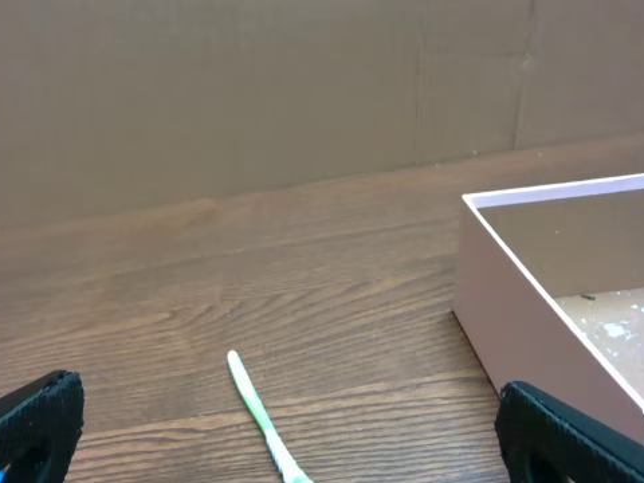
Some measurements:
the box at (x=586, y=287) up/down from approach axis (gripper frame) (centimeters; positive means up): -11.1
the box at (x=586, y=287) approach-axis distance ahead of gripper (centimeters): 22.3
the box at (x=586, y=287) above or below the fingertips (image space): above
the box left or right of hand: right
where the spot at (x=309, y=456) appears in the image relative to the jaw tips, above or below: below
